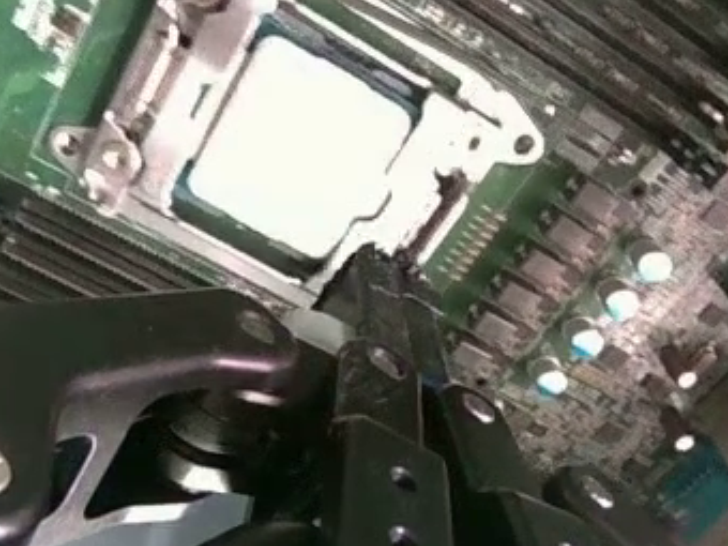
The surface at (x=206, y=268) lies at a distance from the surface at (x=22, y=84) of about 6.2 centimetres.
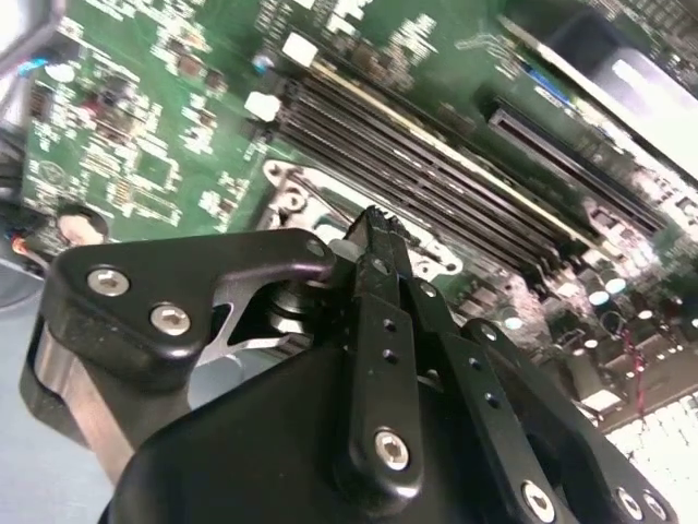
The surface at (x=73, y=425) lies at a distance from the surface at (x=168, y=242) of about 3.6 centimetres.
